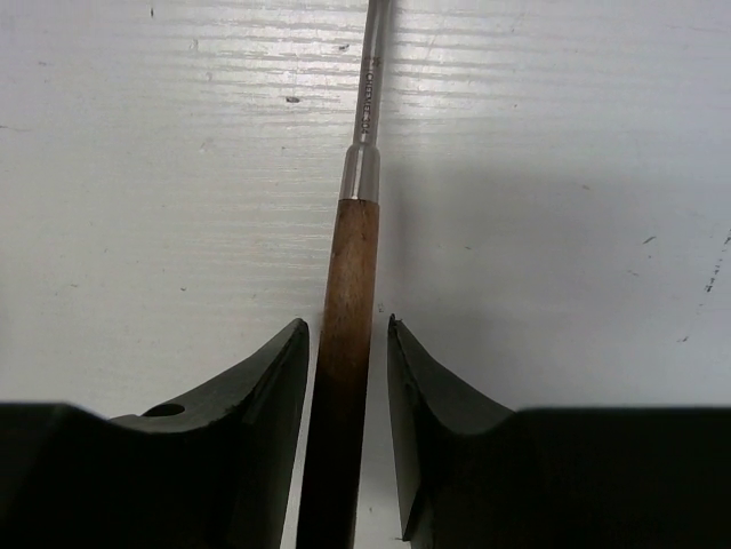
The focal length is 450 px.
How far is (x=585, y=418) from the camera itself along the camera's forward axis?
33mm

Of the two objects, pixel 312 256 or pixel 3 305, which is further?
pixel 3 305

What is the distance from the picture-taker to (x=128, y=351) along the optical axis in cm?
17.6

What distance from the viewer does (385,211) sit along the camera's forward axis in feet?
0.484

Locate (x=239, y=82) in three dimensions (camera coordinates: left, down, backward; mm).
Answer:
(40, -63, -141)

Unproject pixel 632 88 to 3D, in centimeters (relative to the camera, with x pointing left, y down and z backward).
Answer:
(-7.8, -5.6, -12.9)

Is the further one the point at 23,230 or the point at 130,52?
the point at 23,230

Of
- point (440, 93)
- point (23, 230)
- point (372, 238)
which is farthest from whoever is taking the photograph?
point (23, 230)

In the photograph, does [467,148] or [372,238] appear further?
[467,148]

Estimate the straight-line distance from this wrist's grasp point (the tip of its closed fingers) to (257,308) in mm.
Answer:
37

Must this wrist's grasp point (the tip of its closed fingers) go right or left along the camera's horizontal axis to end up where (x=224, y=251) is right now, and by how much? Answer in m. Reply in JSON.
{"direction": "left", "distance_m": 0.044}

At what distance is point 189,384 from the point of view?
0.177 m

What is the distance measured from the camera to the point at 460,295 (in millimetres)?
153

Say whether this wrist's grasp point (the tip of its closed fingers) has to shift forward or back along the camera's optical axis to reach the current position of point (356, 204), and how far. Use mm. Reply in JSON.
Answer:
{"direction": "back", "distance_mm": 36}

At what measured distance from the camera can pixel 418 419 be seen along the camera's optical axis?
0.074 metres

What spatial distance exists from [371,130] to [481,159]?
0.036 m

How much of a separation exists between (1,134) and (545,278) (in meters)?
0.195

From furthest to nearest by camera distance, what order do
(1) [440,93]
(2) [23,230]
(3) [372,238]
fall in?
(2) [23,230], (1) [440,93], (3) [372,238]

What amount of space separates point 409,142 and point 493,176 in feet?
0.094

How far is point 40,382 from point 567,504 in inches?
8.59

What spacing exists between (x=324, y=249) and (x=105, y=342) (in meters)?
0.098

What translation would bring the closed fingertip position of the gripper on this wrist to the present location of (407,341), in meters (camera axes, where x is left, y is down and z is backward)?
(-0.018, 0.000, 0.025)

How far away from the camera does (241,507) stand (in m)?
0.074

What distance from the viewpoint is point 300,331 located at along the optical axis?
13.8cm

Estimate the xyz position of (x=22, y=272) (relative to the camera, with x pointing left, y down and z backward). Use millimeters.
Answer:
(133, -3, -171)

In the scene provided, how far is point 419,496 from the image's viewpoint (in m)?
0.067

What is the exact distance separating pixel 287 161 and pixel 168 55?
1.97 inches
